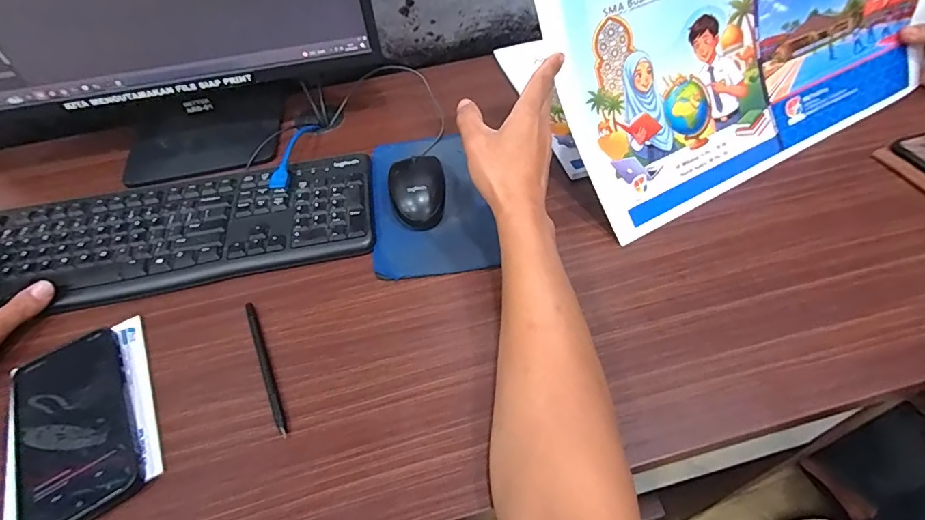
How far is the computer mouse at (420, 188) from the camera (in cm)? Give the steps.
Edges: (418, 155), (418, 230)
True size across the line of sight: about 8.1 cm
Size in the image = 230 - 155 = 75 px
Focal length: about 460 px
Distance = focal length * true size / size in the image = 460 * 8.1 / 75 = 49.7 cm
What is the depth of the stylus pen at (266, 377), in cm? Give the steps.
Edges: (248, 302), (285, 436)
True size across the line of sight: about 11.9 cm
Size in the image = sqrt((285 - 248)^2 + (436 - 302)^2) = 139 px
Distance = focal length * true size / size in the image = 460 * 11.9 / 139 = 39.4 cm
